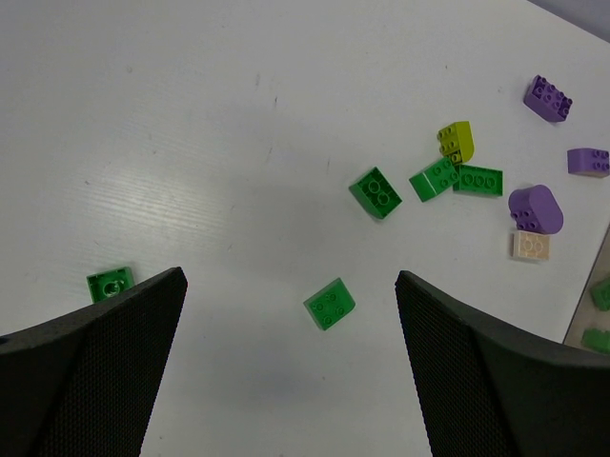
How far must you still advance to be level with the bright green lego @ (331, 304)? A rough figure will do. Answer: Around 4 inches to go.
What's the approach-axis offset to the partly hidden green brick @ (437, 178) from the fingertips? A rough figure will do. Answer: Approximately 9 inches.
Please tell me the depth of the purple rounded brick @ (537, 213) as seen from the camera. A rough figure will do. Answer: 17 inches from the camera.
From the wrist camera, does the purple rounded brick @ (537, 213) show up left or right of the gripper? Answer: For the purple rounded brick @ (537, 213), it's right.
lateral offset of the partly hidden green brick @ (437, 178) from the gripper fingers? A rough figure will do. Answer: Best guess: 6 inches right.
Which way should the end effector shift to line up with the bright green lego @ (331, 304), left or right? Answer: Easy: right.
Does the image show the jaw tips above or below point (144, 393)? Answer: The jaw tips appear above point (144, 393) in the image.
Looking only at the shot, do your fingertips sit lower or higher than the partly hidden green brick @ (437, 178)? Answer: In the shot, the fingertips appear lower than the partly hidden green brick @ (437, 178).
